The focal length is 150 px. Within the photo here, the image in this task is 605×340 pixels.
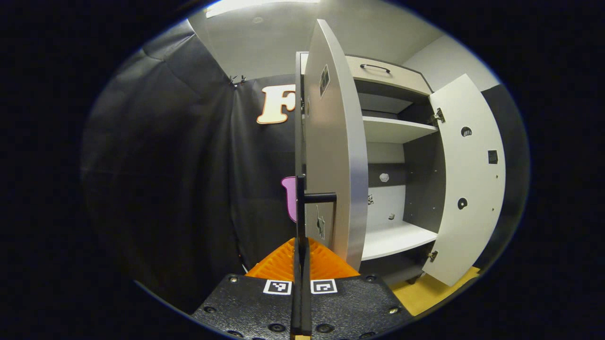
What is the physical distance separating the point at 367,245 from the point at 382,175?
34.5 centimetres

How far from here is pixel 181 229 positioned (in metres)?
0.367

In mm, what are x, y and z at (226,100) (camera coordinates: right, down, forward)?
(-445, -474, 706)

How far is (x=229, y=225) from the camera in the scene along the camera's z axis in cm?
71.9

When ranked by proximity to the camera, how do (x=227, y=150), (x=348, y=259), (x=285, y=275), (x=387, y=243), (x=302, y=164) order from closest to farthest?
(x=285, y=275) → (x=348, y=259) → (x=302, y=164) → (x=387, y=243) → (x=227, y=150)

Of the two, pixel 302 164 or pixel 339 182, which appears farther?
pixel 302 164

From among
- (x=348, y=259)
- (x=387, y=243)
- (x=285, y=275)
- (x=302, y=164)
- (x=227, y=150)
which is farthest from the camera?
(x=227, y=150)

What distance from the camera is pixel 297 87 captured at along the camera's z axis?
0.333 m

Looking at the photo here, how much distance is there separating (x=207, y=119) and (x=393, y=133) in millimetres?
784

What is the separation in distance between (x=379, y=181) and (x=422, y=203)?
0.225 m

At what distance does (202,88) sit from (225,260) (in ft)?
3.175

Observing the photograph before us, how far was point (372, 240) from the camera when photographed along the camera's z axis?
44.1cm

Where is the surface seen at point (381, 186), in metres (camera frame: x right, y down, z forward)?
(0.342, 0.069, 0.597)

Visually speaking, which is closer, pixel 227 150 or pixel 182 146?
pixel 182 146

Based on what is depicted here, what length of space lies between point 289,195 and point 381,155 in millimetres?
489

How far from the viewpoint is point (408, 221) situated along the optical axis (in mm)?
542

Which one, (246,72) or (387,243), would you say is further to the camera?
(246,72)

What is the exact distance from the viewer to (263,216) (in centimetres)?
75.6

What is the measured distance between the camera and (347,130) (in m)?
0.118

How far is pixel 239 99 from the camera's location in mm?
776

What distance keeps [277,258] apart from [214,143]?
2.376ft

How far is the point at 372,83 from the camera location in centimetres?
37.2

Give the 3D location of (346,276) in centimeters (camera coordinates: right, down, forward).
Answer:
(2.8, 7.6, 7.3)
